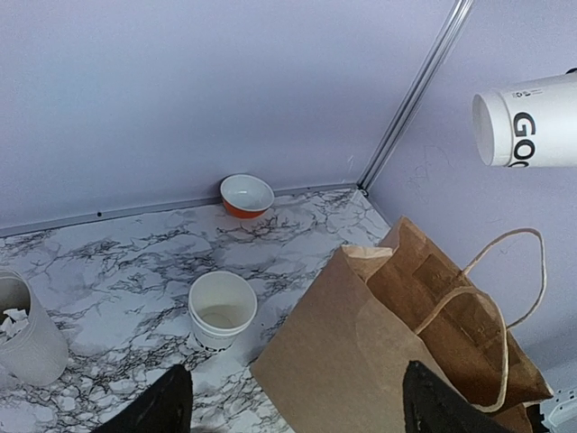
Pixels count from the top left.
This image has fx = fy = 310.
L/R of the bag seen at [359, 313] w.r.t. gripper = right
the lidless white cup seen at [221, 297] sideways distance from gripper = 10.5 centimetres left
remaining stroke from fingertips to the bag seen at [359, 313] = 11.6 centimetres
the lidless white cup seen at [221, 297] approach depth from the fingertips = 27.0 centimetres
